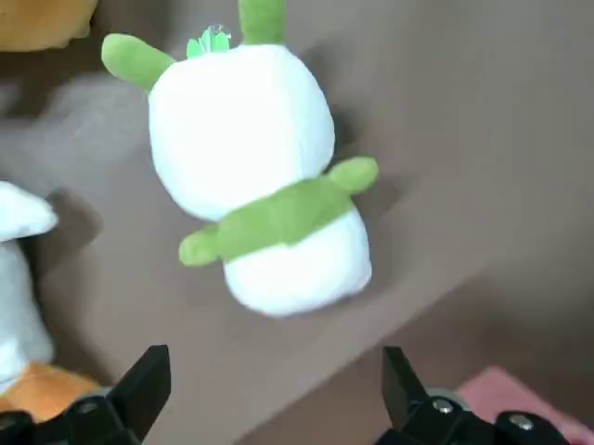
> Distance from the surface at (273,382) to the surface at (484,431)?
about 27.8 cm
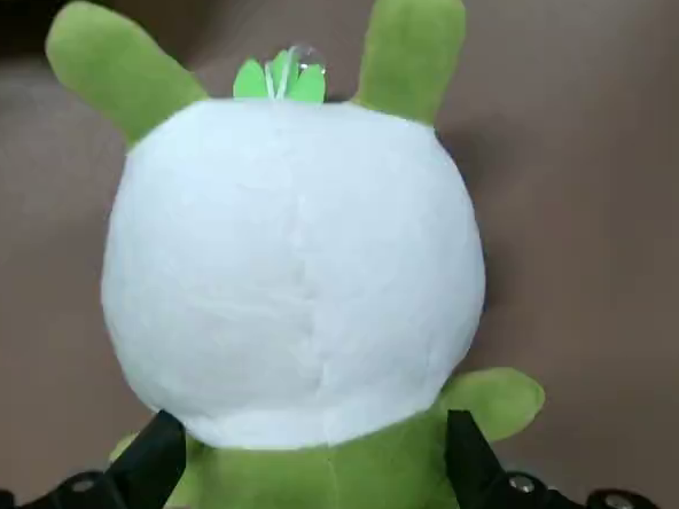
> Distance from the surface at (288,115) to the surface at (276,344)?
about 6.6 cm
